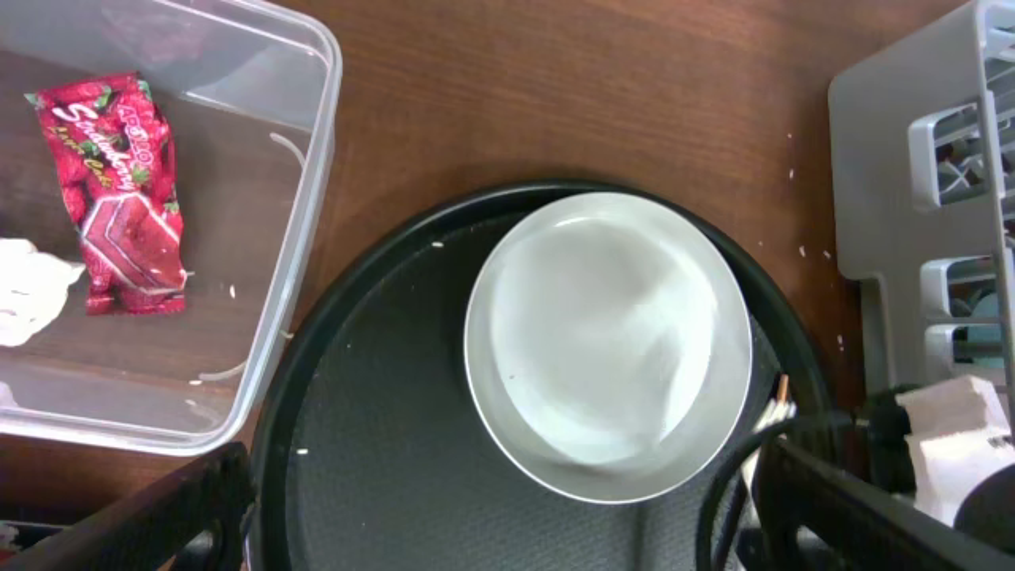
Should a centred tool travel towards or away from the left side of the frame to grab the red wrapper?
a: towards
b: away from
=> a
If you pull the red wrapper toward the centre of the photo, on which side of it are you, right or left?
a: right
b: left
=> a
